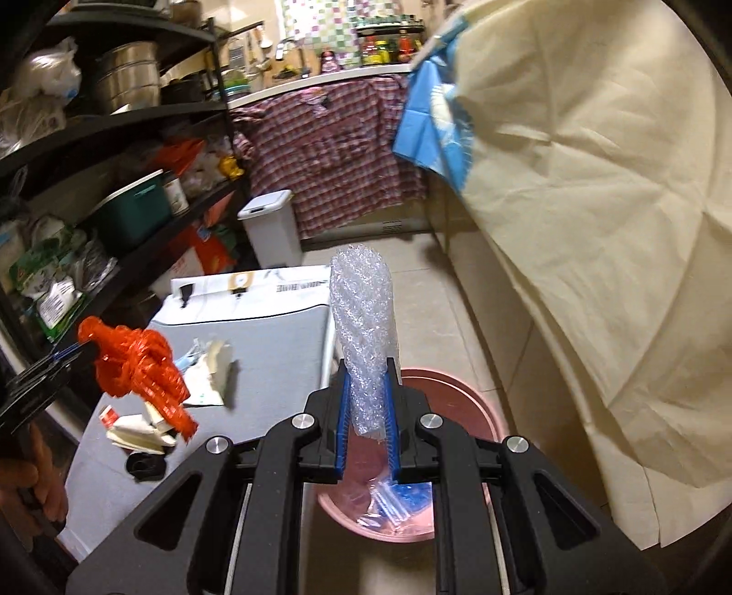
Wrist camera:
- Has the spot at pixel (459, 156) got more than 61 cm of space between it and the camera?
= no
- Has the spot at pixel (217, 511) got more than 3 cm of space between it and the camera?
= yes
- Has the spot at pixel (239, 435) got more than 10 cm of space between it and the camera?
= yes
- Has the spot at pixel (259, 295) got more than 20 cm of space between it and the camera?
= yes
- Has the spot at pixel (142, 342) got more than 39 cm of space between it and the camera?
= no
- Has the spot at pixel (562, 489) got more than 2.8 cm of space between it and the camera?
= yes
